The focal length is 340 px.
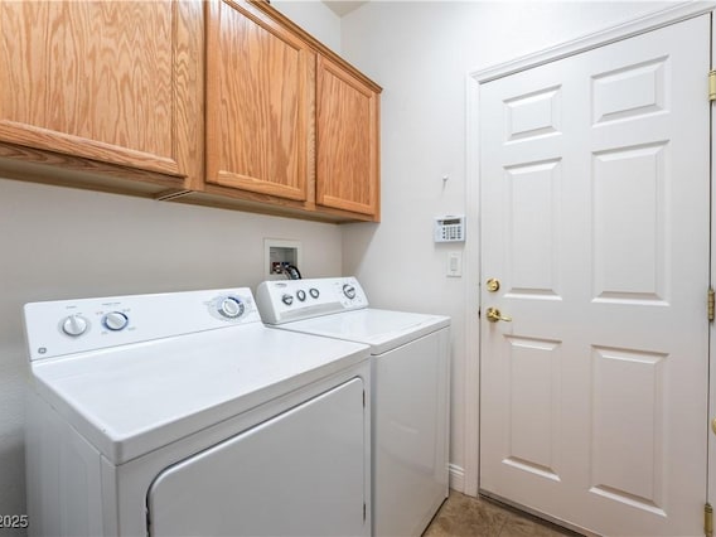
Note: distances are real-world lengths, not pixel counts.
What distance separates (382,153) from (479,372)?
1377 mm

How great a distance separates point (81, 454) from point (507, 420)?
5.49ft

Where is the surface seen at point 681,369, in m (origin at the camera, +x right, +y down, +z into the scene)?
(1.24, 0.39, 1.29)

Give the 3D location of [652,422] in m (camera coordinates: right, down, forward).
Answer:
(1.18, 0.62, 1.34)

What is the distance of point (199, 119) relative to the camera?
119 cm

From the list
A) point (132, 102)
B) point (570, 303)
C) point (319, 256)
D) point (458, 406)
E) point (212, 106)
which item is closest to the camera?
point (132, 102)

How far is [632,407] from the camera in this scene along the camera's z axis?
1374 millimetres

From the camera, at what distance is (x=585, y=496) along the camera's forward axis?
1.47 metres

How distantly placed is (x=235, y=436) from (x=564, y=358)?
1439 millimetres

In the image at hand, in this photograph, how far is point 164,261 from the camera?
1.41 m

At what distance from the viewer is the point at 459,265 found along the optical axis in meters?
1.80

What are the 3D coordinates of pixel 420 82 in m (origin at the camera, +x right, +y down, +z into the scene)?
(0.36, -1.07, 1.93)

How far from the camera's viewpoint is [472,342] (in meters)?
1.75

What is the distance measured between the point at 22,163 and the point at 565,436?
2213 mm

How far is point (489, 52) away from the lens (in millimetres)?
1701

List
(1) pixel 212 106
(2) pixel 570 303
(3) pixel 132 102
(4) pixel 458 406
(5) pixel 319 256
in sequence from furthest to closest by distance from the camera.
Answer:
1. (5) pixel 319 256
2. (4) pixel 458 406
3. (2) pixel 570 303
4. (1) pixel 212 106
5. (3) pixel 132 102

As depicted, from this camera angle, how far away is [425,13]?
1905 millimetres

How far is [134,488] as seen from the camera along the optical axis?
1.85 ft

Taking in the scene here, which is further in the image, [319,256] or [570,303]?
[319,256]

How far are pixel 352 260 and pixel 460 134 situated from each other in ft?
3.25

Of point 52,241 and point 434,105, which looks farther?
point 434,105

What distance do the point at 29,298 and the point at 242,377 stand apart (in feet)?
2.71

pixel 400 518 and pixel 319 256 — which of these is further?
pixel 319 256
